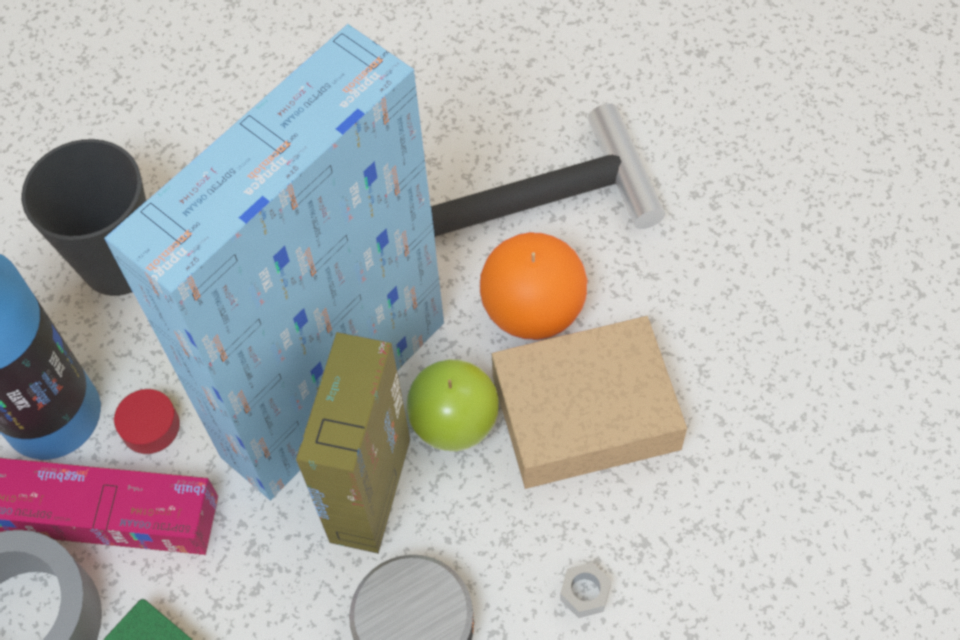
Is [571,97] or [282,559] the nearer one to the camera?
[282,559]

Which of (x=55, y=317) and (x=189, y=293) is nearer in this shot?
(x=189, y=293)

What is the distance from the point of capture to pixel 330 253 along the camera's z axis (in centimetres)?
85.9

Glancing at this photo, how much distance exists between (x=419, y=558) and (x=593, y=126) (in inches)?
15.75

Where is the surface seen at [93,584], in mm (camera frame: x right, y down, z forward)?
(-276, 189, 988)

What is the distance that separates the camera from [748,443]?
1.03 meters

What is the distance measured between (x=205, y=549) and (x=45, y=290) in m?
0.27

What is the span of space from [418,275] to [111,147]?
260mm

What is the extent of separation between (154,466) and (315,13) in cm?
44.3

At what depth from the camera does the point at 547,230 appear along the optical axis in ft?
3.69

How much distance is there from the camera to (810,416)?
3.411 feet

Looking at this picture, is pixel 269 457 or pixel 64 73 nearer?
pixel 269 457

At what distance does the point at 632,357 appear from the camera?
1020 millimetres

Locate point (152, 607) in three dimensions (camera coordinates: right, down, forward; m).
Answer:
(-0.227, 0.199, 0.958)

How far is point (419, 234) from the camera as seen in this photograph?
94.8 cm

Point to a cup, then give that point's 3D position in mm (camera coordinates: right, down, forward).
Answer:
[84,205], at (-313, -91, 1096)

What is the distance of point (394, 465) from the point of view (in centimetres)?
99.4

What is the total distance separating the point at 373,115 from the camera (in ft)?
2.62
